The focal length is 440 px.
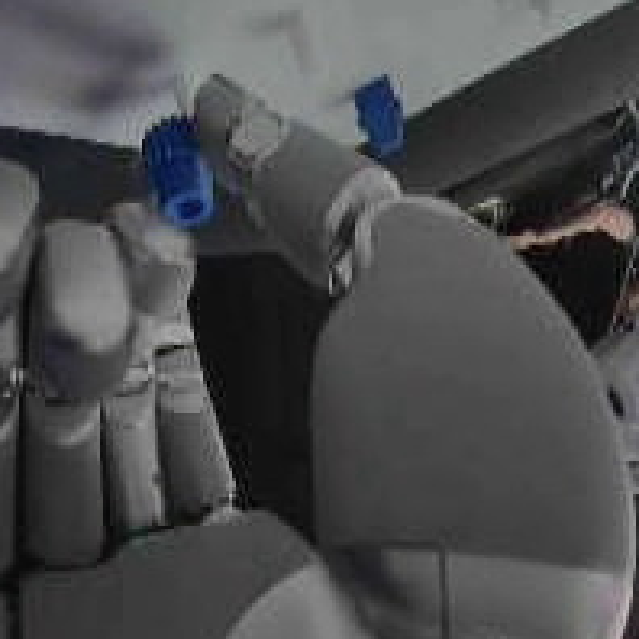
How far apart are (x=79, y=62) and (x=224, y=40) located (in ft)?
0.150

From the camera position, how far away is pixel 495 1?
157mm

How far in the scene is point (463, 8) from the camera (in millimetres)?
154

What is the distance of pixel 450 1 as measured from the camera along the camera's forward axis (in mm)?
147

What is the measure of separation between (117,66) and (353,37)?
87mm

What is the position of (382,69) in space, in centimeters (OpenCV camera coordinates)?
(3.1, -9.0, 18.4)

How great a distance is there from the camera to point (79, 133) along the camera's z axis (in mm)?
134

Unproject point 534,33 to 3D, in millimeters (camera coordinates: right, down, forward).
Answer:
(119, -117, 200)

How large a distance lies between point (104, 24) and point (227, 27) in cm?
3.8

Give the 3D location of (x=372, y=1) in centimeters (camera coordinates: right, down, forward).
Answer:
(2.1, -8.5, 13.2)

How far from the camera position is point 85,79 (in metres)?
0.109

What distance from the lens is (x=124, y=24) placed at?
96 mm

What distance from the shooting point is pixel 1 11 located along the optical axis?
0.071 metres

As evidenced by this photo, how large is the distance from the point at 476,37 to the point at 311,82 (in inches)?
3.32

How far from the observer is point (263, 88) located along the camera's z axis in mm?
160

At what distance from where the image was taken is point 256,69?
145 mm
